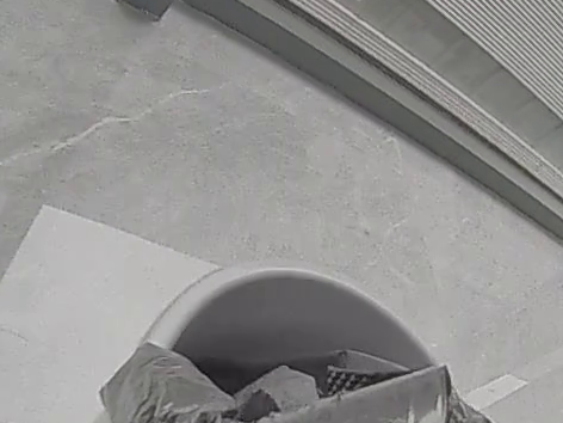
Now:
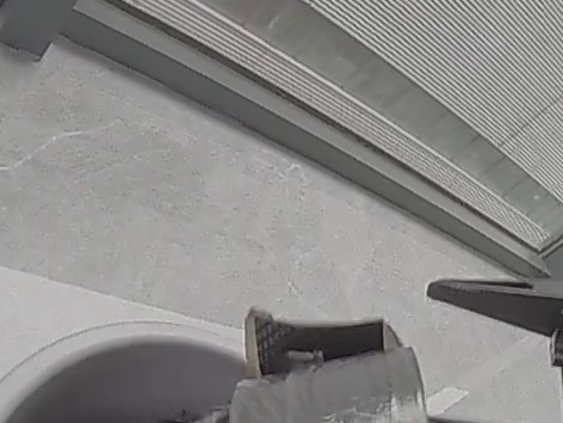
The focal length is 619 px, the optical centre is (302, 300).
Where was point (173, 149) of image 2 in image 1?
[279, 114]
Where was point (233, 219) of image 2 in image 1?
[331, 184]
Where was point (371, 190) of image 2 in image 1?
[461, 168]
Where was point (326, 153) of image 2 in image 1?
[420, 129]
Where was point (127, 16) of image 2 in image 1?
out of view
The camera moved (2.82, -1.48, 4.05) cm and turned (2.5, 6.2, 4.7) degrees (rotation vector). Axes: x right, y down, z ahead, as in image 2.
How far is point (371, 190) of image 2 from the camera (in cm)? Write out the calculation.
Same point in image 1: (461, 168)
Lens distortion: small
Corrected for the turn = (461, 168) rotated by (-2.5, -6.2, -4.7) degrees = (380, 189)
Disparity in x = 380 − 371 = 9 px, too small to triangulate
Depth by eye ≈ 116.4 cm
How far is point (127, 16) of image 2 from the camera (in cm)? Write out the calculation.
Same point in image 1: out of view, so can't triangulate
Depth by eye ≈ 81.6 cm
